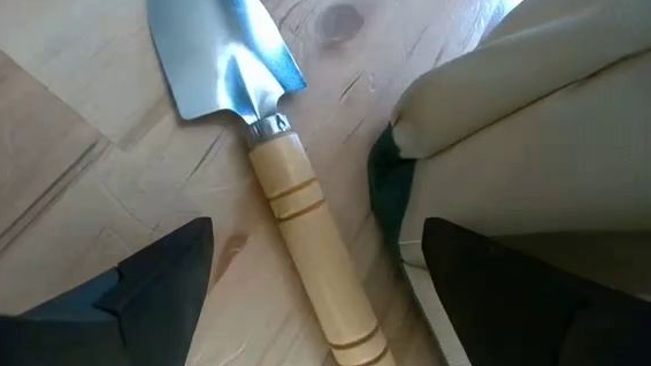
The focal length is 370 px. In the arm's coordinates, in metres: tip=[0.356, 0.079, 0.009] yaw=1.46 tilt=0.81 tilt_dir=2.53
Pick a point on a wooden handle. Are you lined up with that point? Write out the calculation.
Wooden handle: pixel (312, 261)
Going straight down, the gripper lands at: (316, 231)
Error right in the image ≈ 0.000 m
Error up in the image ≈ -0.009 m
Image right, in the arm's axes = (cos(yaw), sin(yaw)) = (cos(1.46), sin(1.46)) = (0.111, 0.994)
Image up, in the arm's axes = (-sin(yaw), cos(yaw)) = (-0.994, 0.111)
Move = error right * image right + error up * image up = 0.000 * (0.111, 0.994) + (-0.009) * (-0.994, 0.111) = (0.009, -0.001) m
New position = tip + move = (0.356, 0.079) + (0.009, -0.001) = (0.365, 0.078) m
Length of the move = sqrt(0.009^2 + (-0.001)^2) = 0.009 m
Lined up (within 0.02 m)? 0.009 < 0.02, so yes
